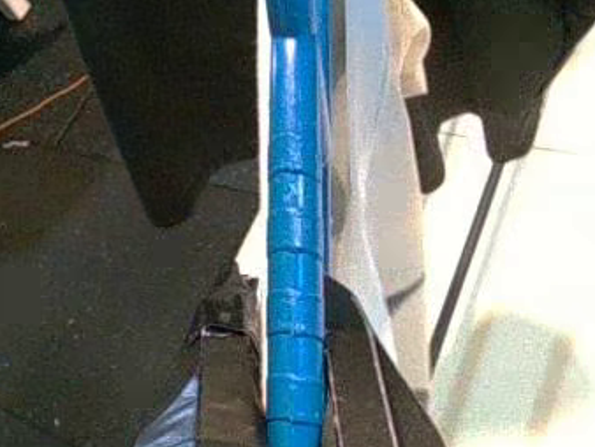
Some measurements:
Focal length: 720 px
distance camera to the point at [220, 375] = 7.6 cm
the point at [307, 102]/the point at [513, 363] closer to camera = The point at [307, 102]
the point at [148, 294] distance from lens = 99.7 cm
